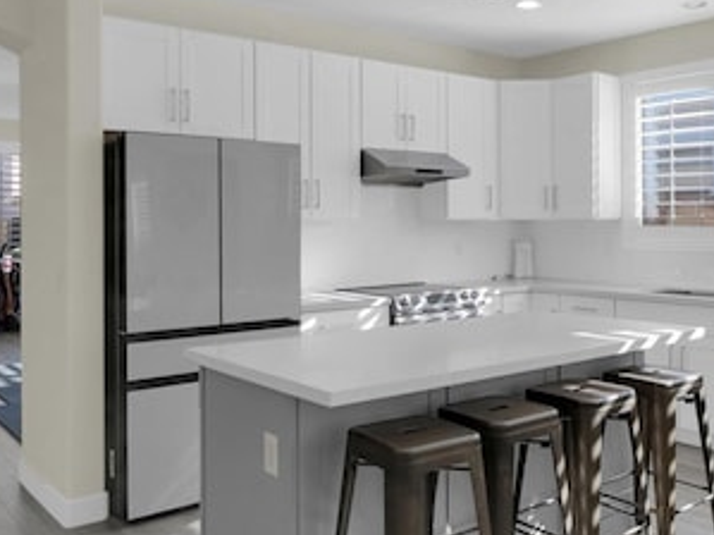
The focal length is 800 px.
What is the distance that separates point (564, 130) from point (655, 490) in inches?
127

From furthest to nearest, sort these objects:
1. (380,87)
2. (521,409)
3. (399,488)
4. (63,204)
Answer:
(380,87), (63,204), (521,409), (399,488)

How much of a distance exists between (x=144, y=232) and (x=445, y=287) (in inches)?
95.0

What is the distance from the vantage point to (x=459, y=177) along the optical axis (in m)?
5.41

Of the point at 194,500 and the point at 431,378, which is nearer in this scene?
the point at 431,378

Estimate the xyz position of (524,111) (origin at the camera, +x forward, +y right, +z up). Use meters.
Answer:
(5.74, 1.24, 1.15)

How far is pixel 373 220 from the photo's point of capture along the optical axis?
5616 mm

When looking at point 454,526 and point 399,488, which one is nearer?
point 399,488

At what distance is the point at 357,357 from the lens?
2650 mm

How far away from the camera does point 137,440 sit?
370 cm

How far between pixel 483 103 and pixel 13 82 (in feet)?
14.3

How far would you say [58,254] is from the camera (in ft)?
12.4

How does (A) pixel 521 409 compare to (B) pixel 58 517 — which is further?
(B) pixel 58 517

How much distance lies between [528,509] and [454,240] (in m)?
3.29

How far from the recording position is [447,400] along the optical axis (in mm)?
2718

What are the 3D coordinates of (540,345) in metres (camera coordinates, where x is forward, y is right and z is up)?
(2.87, 0.67, -0.28)

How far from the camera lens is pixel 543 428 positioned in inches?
97.7

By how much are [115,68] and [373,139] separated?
1727 millimetres

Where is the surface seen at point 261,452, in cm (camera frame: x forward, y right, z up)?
(255, -29, -58)

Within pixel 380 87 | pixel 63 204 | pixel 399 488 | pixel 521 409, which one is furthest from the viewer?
pixel 380 87

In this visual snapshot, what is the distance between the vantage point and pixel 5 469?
4560 mm

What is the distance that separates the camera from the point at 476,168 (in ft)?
18.7

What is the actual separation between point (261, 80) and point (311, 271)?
54.3 inches
